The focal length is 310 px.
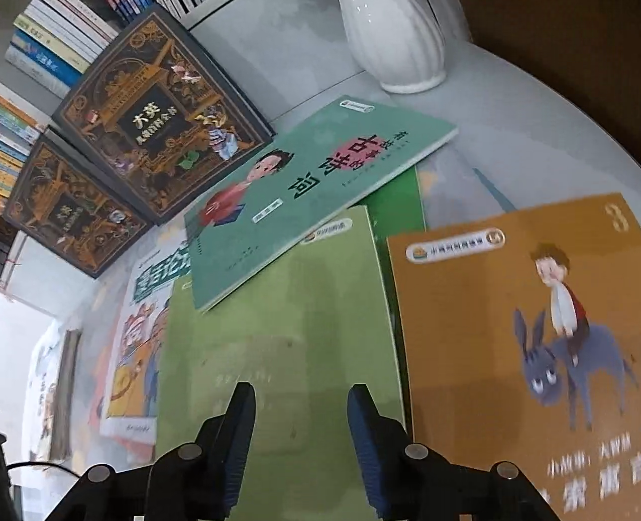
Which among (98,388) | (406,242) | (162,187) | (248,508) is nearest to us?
(248,508)

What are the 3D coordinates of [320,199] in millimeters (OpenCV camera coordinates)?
(0, -44, 222)

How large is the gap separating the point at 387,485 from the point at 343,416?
0.227 ft

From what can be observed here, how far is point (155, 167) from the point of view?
0.332m

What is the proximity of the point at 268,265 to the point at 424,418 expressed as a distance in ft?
0.443

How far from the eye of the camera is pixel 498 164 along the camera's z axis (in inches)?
7.19

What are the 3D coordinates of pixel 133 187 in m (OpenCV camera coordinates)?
(-0.237, -0.105, 0.343)

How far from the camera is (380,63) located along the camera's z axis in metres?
0.253

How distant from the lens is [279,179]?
262 mm

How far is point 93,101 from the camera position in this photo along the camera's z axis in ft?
0.848

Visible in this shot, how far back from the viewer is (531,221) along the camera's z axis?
145 millimetres

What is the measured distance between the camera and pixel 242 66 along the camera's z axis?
314mm

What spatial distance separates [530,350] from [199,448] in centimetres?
13.6

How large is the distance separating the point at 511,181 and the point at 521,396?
0.440ft

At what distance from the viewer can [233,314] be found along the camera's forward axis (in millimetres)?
194

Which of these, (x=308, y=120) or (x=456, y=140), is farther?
(x=308, y=120)

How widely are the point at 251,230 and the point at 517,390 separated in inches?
8.06

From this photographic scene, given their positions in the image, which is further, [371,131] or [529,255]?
[371,131]

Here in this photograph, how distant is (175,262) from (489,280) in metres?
0.260

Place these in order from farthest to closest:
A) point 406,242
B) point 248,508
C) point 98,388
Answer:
point 98,388, point 406,242, point 248,508

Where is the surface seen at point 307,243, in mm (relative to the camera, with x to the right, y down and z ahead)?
(-8, -11, 198)

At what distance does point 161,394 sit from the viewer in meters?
0.189

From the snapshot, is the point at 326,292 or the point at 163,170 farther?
the point at 163,170
